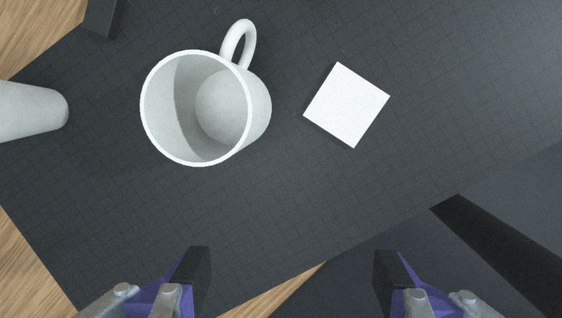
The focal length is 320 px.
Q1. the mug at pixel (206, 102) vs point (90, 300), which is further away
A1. Probably point (90, 300).

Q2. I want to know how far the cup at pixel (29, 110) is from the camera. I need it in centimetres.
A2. Somewhere near 30.2 centimetres.

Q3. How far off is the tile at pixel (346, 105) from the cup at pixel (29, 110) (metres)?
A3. Close to 0.303 metres.

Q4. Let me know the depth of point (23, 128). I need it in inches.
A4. Maybe 11.8 inches.

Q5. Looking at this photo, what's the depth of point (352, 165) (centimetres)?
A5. The camera is 33.7 centimetres from point (352, 165).

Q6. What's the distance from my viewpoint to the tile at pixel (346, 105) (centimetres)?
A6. I'd say 31.9 centimetres.

